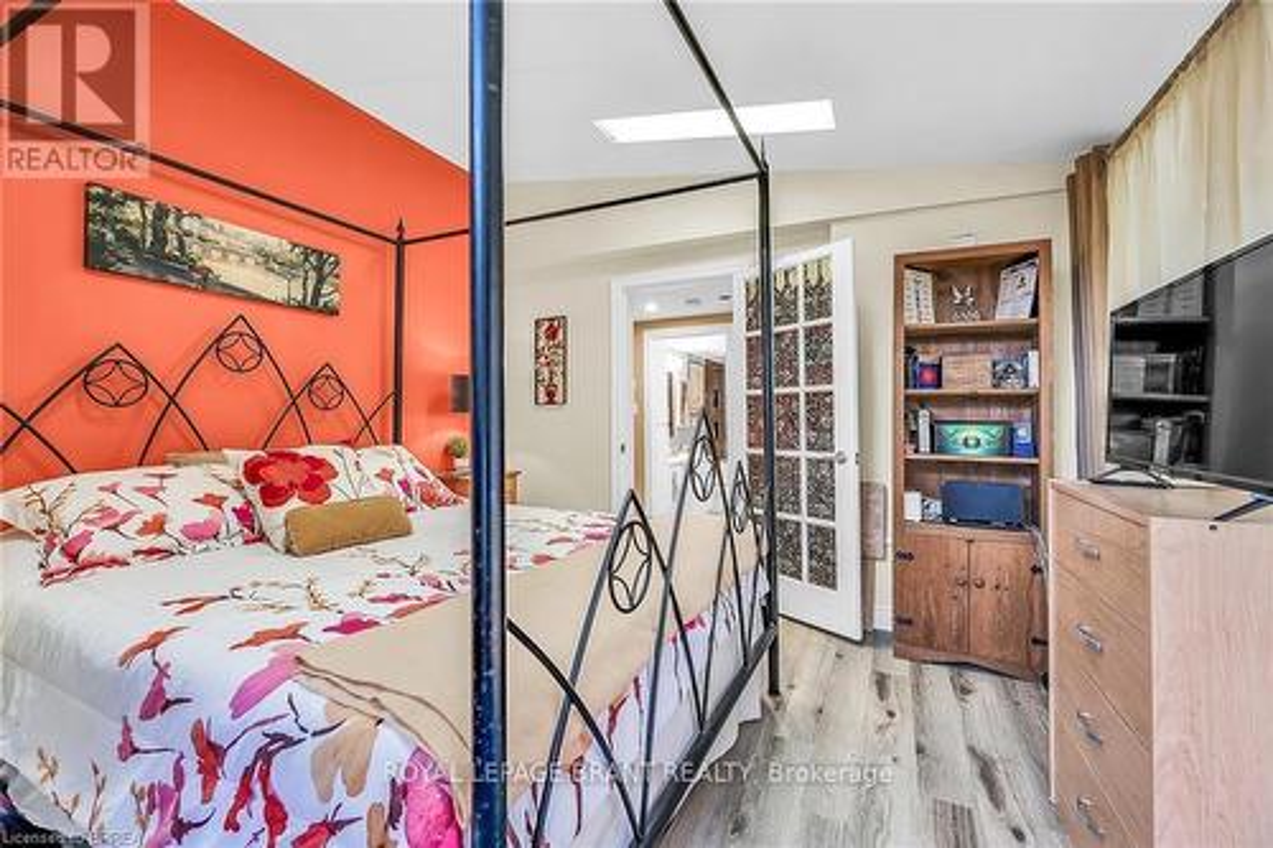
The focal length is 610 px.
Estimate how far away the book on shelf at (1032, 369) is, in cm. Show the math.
Endpoints: (1033, 349), (1033, 389)
Physical span: about 17.5 cm
Span in pixels = 389 - 349 = 40 px
Distance from the camera = focal length * physical span / span in pixels = 610 * 17.5 / 40 = 266.9 cm
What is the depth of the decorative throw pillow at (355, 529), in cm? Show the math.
Endpoints: (284, 534), (409, 516)
Physical span: about 40.9 cm
Span in pixels = sqrt((409 - 284)^2 + (534 - 516)^2) = 126 px
Distance from the camera = focal length * physical span / span in pixels = 610 * 40.9 / 126 = 198.0 cm
